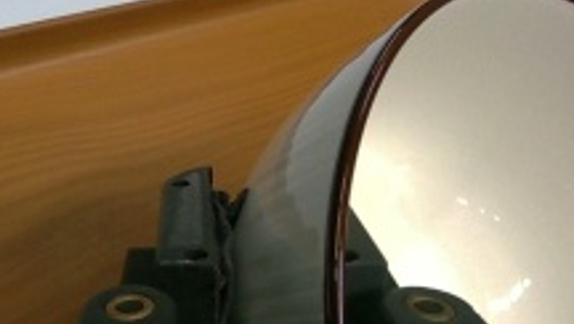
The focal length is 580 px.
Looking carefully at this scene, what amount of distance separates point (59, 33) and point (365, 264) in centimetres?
14.2

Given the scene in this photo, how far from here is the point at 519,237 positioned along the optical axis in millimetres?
191

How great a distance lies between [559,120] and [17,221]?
0.157 m

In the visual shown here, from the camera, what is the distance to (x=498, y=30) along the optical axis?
0.150 m

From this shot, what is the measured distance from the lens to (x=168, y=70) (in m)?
0.205

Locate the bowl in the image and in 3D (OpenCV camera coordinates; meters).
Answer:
(559, 211), at (0.081, 0.015, 0.188)

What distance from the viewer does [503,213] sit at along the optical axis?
190 mm

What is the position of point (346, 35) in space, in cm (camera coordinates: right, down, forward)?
(2.5, -5.5, 26.4)

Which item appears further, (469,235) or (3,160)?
(469,235)

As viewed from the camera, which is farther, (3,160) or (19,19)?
(19,19)

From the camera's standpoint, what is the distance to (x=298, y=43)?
24.6 cm

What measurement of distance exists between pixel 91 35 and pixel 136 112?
0.032 metres

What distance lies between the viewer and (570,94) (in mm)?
174

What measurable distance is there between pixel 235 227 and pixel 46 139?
0.094m

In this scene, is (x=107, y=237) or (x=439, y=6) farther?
(x=107, y=237)

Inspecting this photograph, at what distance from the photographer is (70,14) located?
186mm

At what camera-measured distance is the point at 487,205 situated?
7.47 inches

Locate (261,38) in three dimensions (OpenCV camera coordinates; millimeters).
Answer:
(-11, -49, 237)
